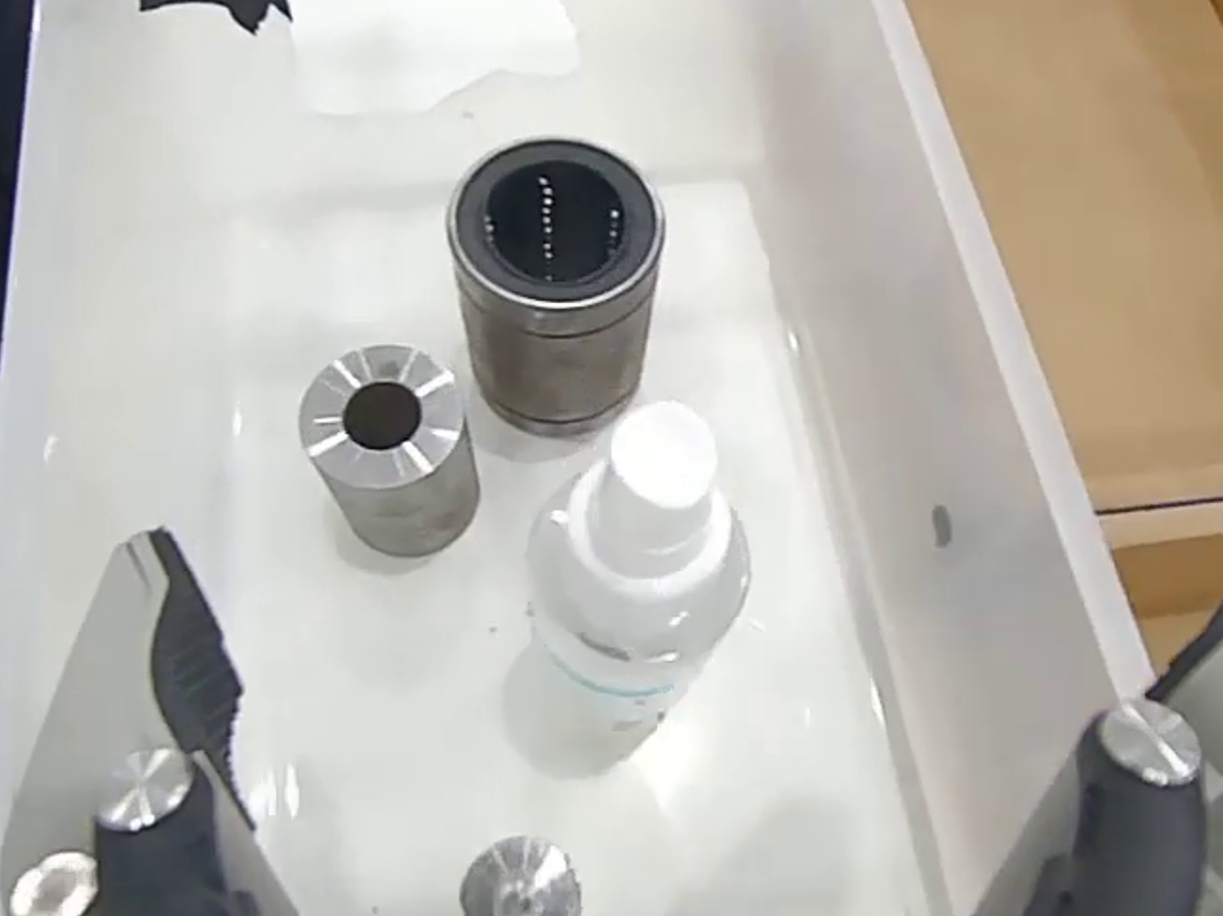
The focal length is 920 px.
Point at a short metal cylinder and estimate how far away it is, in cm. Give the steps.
Pixel: (391, 454)
Edge pixels: (326, 490), (463, 412)
Span in the image = sqrt((463 - 326)^2 + (490 - 412)^2) = 158 px
True span: about 3.6 cm
Distance from the camera = focal length * true span / span in the image = 920 * 3.6 / 158 = 21.0 cm
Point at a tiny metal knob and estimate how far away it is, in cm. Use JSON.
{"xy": [521, 897], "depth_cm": 17.6}
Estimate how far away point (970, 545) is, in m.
0.20
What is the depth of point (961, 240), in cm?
19.2
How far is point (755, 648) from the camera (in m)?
0.25
